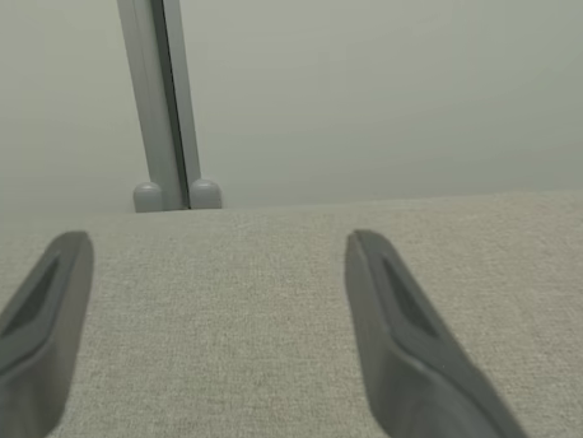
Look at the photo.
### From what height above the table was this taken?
It's 20.8 cm up.

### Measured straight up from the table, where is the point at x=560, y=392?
Its height is 0.0 cm.

